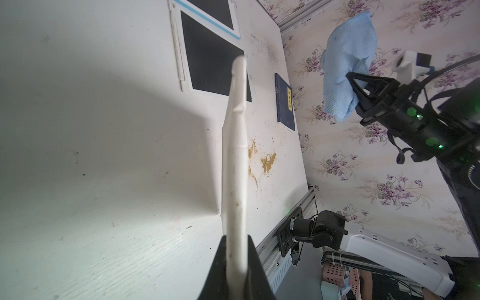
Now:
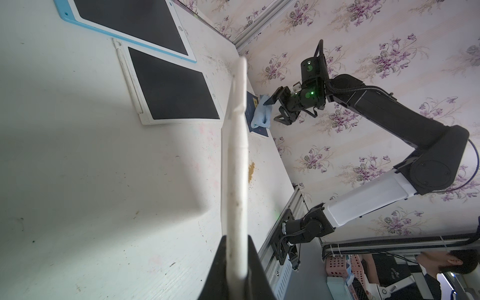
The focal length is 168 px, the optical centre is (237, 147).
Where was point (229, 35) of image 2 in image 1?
[276, 16]
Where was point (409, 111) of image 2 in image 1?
moved
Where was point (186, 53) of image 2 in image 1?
[232, 27]
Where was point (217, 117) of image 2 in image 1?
[250, 99]
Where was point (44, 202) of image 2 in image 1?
[95, 143]
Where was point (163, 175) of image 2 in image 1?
[193, 144]
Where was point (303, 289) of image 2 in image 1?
[297, 284]
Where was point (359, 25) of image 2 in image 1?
[429, 28]
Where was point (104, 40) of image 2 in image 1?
[161, 0]
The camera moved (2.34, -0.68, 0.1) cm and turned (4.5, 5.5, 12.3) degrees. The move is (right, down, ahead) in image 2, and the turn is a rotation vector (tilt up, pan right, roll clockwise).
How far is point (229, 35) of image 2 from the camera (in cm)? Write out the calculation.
Match in image 1: (276, 16)
Lens distortion: small, but non-square pixels can throw off triangulation
Depth ≈ 81.4 cm
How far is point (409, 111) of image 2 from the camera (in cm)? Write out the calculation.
Match in image 1: it moved, so can't triangulate
Depth ≈ 36.7 cm
